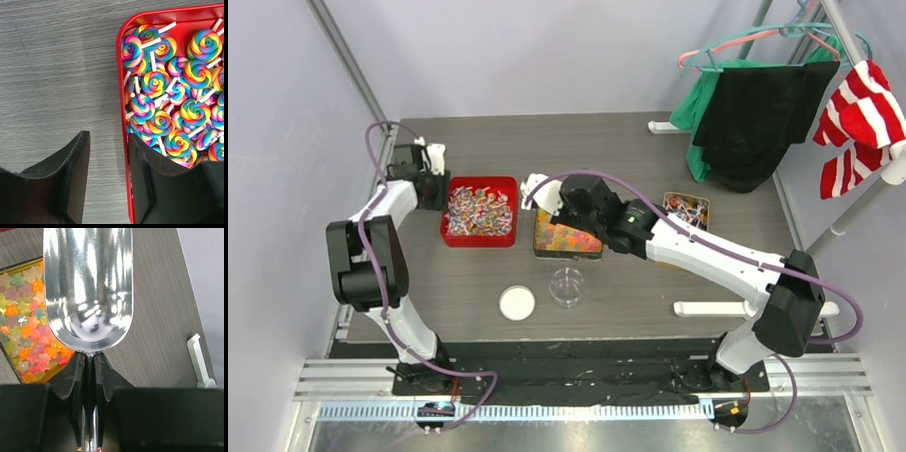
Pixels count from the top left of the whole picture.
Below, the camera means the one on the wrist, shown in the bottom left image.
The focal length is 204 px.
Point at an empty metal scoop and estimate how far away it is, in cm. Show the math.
Position in the image: (88, 274)
Edge pixels: (52, 330), (128, 329)
Span in pixels = √((128 − 52)² + (330 − 329)²) = 76 px
Real span ≈ 4.9 cm
Distance = focal length × real span / span in pixels = 204 × 4.9 / 76 = 13.2 cm
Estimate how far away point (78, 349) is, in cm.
12.6
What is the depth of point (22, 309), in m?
0.310
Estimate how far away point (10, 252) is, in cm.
30.5
